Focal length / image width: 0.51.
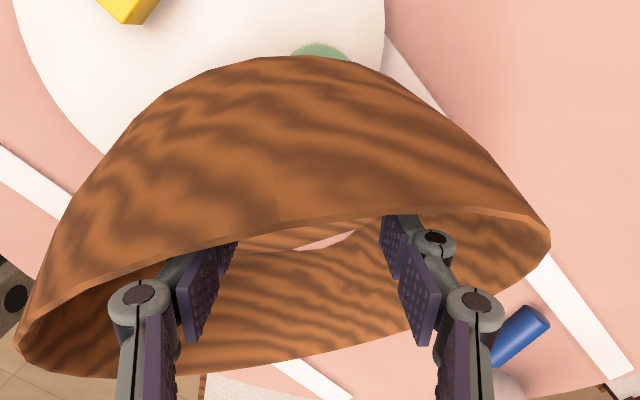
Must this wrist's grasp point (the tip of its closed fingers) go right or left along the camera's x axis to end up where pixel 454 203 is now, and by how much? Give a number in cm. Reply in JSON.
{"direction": "right", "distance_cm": 4.7}

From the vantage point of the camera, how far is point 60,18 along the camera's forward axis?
9.56 inches

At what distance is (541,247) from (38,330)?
24.7cm

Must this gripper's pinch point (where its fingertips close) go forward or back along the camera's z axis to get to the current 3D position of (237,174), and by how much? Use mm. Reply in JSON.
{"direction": "back", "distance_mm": 34}

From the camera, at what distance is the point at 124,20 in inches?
8.66

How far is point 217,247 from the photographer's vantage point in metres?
0.125

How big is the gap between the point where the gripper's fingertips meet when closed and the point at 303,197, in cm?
4.4

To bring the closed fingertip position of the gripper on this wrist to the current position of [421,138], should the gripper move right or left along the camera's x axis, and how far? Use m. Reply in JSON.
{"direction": "right", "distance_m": 0.042}

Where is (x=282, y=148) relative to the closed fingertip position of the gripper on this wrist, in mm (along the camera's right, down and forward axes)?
(-9, -33, -29)

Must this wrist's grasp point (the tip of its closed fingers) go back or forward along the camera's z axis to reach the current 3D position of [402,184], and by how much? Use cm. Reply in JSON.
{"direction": "back", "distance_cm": 3.3}

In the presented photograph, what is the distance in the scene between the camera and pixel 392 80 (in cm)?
18.8

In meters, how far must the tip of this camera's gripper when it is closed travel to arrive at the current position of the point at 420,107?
0.078

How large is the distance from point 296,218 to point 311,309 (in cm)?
28.4

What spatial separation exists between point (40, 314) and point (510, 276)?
25.3cm

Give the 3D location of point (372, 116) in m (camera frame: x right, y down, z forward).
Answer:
(0.020, -0.032, 0.127)

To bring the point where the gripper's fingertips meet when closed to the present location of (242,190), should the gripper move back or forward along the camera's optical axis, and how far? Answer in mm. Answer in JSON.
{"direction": "back", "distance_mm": 38}

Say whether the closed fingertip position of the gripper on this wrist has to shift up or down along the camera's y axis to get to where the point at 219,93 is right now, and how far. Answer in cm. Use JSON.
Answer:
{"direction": "up", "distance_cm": 6.1}

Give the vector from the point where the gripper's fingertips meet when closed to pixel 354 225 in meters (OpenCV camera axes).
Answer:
(0.040, 0.011, 0.209)

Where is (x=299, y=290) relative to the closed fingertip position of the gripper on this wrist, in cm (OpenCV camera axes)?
(-1.8, 8.2, 22.0)

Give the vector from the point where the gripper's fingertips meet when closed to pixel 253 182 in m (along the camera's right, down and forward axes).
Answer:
(-0.017, -0.021, -0.037)
